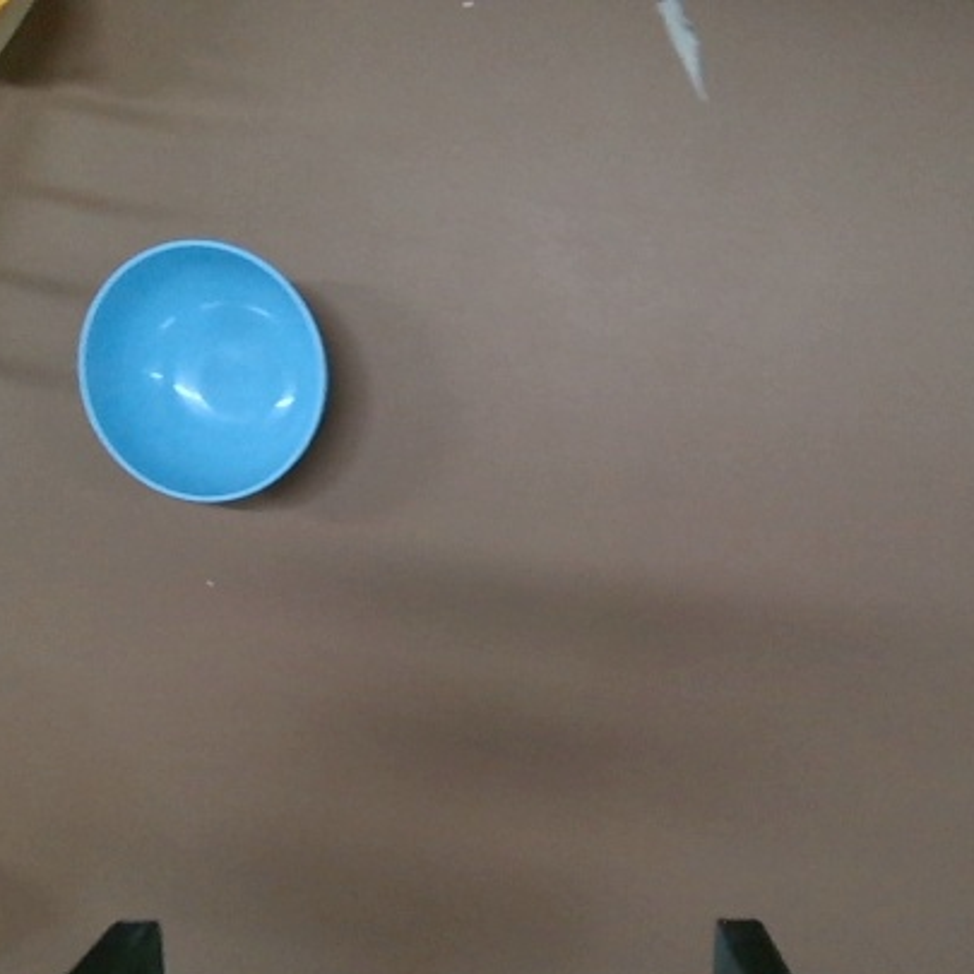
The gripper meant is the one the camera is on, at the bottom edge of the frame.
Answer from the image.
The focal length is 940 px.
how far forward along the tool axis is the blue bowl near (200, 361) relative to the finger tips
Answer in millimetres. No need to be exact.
373
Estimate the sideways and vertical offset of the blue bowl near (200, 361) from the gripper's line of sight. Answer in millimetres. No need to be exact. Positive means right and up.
[-159, +157]
